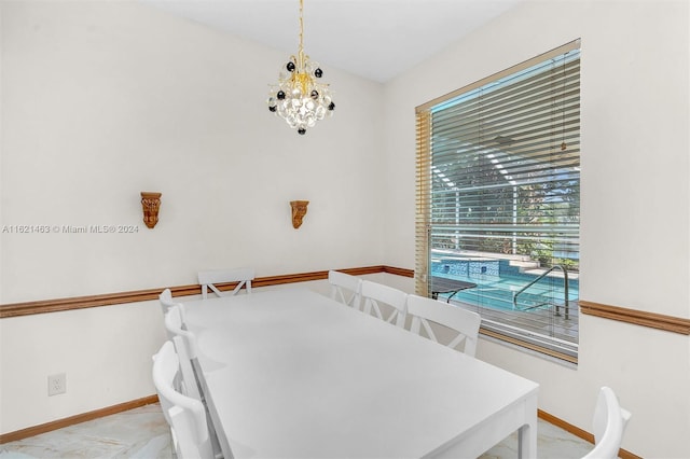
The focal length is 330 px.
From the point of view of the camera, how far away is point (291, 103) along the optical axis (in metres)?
1.63

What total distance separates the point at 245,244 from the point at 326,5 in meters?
1.81

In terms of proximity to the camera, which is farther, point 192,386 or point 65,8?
point 65,8

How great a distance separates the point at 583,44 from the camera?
185cm

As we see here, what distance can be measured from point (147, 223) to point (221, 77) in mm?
1242

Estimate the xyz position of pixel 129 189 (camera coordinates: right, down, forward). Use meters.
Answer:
(-1.44, -0.27, 2.23)

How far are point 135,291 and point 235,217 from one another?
2.77 feet

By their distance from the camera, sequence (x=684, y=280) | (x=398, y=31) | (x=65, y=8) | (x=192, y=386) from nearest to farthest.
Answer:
(x=192, y=386) < (x=684, y=280) < (x=65, y=8) < (x=398, y=31)

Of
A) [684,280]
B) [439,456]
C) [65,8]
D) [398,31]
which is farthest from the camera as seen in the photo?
[398,31]

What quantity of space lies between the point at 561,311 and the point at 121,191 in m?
2.91

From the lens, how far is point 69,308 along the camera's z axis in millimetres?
2049

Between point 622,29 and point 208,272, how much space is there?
288cm

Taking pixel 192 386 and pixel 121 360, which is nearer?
pixel 192 386

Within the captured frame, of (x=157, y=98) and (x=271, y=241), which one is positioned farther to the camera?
(x=271, y=241)

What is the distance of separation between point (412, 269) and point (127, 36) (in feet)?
9.16

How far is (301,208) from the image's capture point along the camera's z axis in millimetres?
2834

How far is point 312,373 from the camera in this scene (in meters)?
1.13

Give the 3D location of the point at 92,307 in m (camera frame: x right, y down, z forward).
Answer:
(-1.61, 0.50, 2.12)

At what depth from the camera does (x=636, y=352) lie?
66.0 inches

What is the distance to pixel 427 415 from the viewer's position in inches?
35.0

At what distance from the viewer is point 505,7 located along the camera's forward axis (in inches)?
86.8

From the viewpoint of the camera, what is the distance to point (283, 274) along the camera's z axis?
9.37 ft

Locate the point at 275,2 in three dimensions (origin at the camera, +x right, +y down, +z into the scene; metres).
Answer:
(-0.47, -1.52, 2.23)
